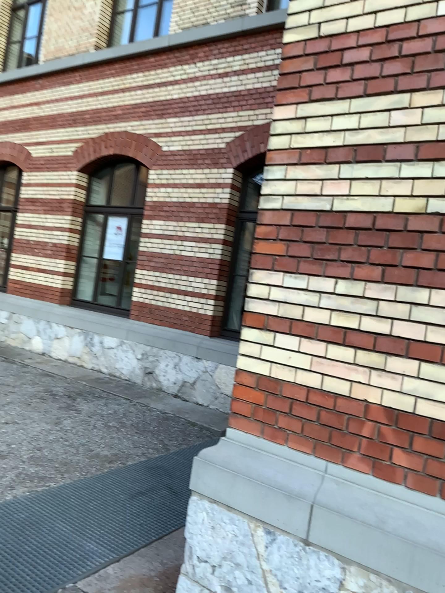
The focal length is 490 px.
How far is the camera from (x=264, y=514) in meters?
2.07

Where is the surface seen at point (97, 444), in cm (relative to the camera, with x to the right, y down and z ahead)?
(-119, 148, 472)

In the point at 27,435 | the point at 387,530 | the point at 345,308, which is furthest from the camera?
the point at 27,435

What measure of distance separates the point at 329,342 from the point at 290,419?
1.27 feet

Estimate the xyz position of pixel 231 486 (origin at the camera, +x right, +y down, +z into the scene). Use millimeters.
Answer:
(45, 874, 2195)

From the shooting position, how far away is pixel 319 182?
7.16 feet

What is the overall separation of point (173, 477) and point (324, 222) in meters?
2.97

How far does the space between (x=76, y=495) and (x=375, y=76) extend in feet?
11.1

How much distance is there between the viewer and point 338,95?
2168mm

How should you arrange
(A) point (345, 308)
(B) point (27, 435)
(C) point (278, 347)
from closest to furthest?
(A) point (345, 308)
(C) point (278, 347)
(B) point (27, 435)

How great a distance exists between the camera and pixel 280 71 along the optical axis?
7.66ft

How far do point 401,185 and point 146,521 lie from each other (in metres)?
2.74

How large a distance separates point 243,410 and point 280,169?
1138 millimetres

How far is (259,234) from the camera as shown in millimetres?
2303

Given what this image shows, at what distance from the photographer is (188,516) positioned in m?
2.31

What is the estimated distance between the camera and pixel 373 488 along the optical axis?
6.36ft

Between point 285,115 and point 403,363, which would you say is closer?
point 403,363

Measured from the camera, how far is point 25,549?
2.88 metres

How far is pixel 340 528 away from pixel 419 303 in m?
0.92

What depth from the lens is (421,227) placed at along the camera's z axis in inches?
76.3

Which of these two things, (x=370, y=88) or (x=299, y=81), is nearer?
(x=370, y=88)

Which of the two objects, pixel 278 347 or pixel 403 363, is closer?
pixel 403 363

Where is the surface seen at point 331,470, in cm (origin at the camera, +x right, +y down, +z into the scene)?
(45, 74, 204)
